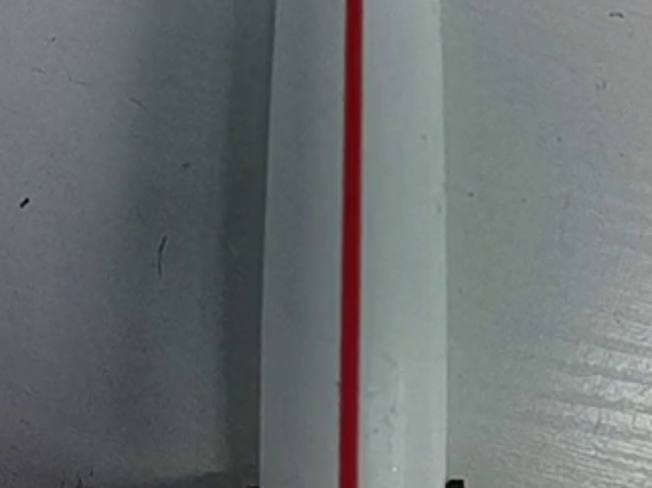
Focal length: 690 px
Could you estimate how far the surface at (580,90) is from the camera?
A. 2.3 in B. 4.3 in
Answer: B. 4.3 in
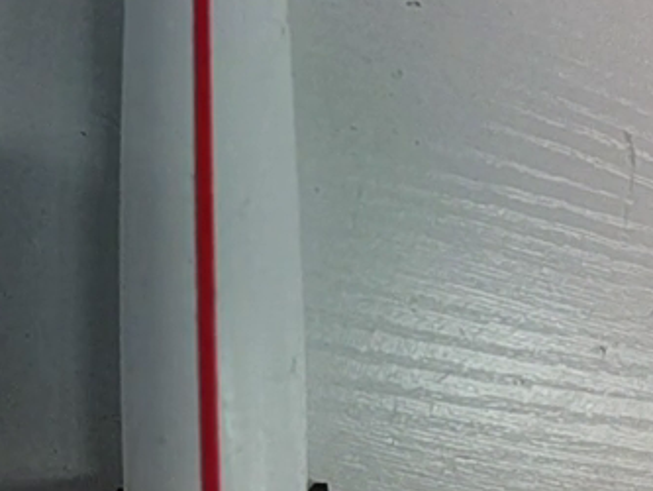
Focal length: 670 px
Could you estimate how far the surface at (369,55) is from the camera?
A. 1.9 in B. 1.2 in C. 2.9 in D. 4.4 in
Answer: D. 4.4 in
